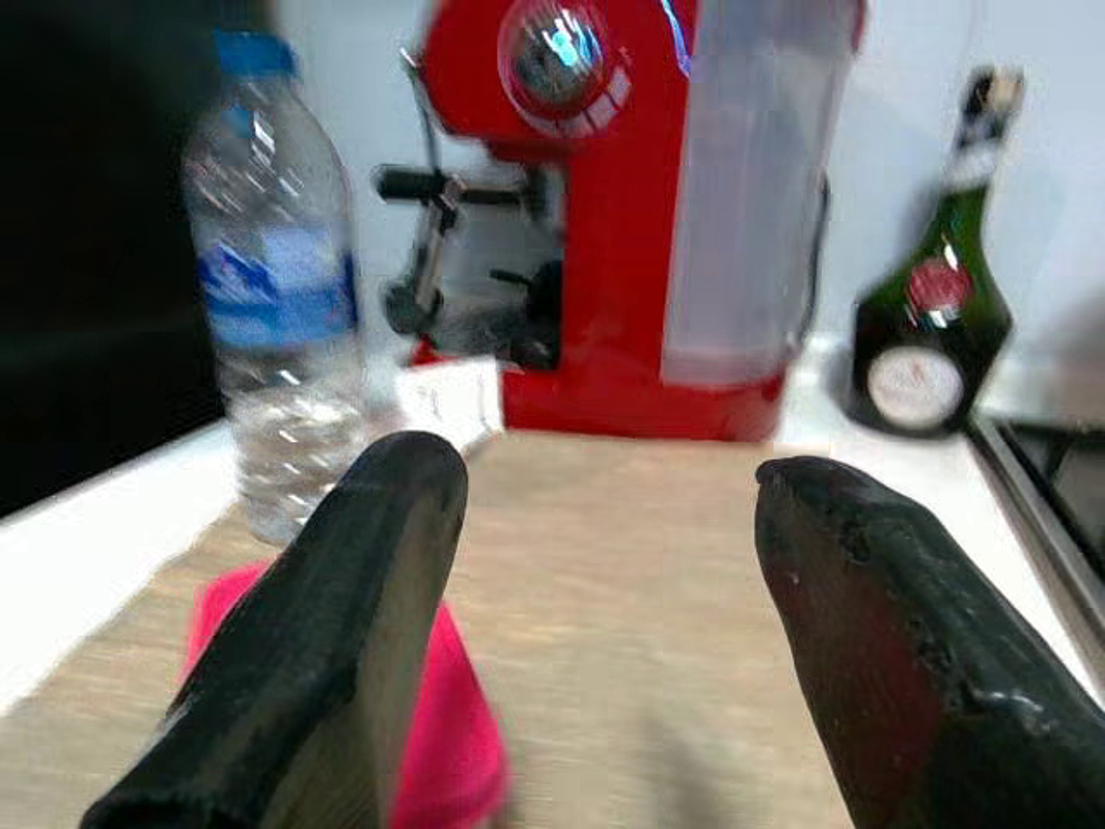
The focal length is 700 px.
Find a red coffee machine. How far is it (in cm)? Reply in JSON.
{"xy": [681, 116], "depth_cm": 37.6}
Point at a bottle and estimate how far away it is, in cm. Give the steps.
Position in the image: (266, 190)
Opposite edges: (205, 296), (352, 268)
Size in the image = √((352 - 205)² + (296 - 268)²) = 150 px
Physical size ≈ 6.0 cm
Depth = focal length × physical size / size in the image = 700 × 6.0 / 150 = 28.0 cm
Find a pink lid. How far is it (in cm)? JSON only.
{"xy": [454, 776], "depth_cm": 14.8}
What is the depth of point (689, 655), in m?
0.27
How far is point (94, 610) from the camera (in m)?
0.28
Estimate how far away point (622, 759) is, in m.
0.22
